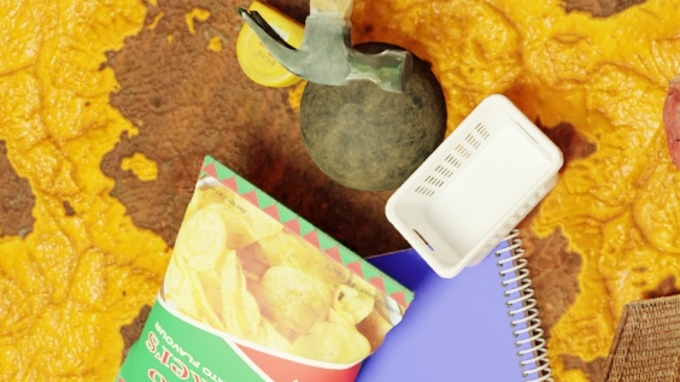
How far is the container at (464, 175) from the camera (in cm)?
84.3
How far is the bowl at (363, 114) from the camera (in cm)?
87.0
